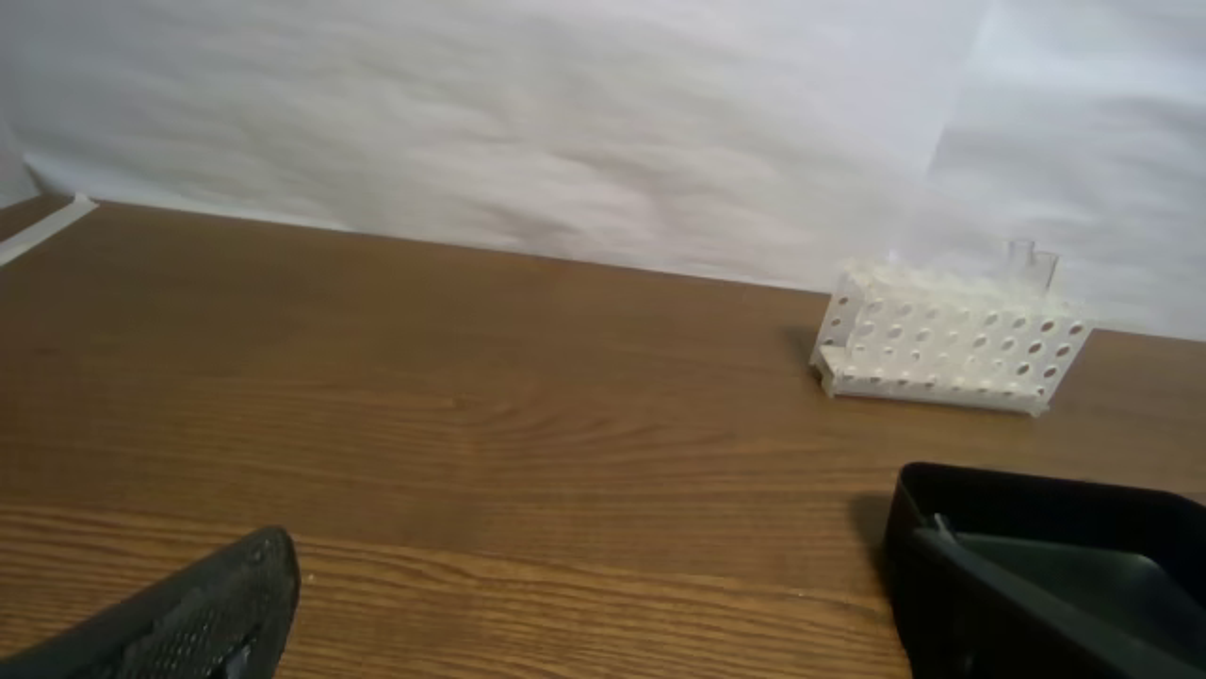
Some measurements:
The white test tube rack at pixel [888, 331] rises 9.3 centimetres from the work surface.
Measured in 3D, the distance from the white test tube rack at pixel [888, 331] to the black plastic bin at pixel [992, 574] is 41.2 centimetres.
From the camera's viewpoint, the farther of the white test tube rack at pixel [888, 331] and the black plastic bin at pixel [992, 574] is the white test tube rack.
